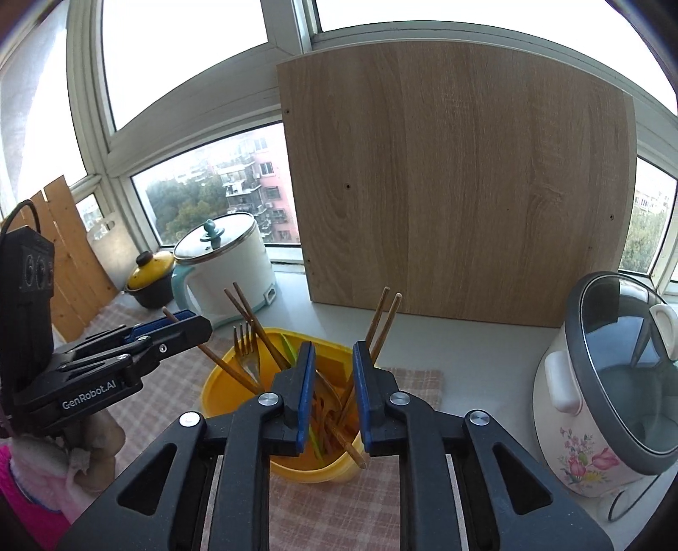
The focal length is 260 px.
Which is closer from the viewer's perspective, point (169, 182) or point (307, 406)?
point (307, 406)

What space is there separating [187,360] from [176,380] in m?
0.046

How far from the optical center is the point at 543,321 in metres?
0.328

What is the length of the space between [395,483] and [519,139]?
1.413 ft

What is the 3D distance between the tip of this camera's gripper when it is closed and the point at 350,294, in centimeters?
31.4

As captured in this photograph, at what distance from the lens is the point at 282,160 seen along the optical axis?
1.577ft

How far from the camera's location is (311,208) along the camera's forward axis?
1.264 ft

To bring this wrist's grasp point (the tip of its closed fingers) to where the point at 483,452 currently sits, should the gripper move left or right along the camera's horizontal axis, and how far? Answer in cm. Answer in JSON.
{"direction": "right", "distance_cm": 3.7}

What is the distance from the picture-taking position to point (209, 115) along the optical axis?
373 millimetres

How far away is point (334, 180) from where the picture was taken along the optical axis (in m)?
0.349

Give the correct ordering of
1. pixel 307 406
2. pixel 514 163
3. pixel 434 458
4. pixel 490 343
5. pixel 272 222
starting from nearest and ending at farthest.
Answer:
pixel 434 458 < pixel 307 406 < pixel 514 163 < pixel 490 343 < pixel 272 222

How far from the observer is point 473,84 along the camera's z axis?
0.703 feet

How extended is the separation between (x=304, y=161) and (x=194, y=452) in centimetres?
37.1

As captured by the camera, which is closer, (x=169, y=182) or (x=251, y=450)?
(x=251, y=450)

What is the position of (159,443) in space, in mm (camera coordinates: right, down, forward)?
(-48, 44, 49)

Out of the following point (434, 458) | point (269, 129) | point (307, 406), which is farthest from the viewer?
point (269, 129)

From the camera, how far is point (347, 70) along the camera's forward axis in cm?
25.8

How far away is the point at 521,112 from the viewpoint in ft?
0.681

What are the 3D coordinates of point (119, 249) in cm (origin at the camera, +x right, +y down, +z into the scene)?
(-70.7, -10.7, 63.9)

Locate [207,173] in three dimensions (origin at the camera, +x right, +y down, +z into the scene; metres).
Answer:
(-0.313, -0.268, 0.549)

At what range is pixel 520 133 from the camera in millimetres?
223

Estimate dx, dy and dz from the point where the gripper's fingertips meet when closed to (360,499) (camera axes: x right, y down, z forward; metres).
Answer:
(0.028, 0.200, 0.081)

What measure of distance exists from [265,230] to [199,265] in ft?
0.845

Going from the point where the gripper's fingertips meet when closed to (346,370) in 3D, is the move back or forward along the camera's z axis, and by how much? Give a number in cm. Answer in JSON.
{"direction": "forward", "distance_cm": 10.0}

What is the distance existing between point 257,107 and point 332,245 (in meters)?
0.269

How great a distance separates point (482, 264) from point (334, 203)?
233 millimetres

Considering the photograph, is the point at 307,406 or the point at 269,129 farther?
the point at 269,129
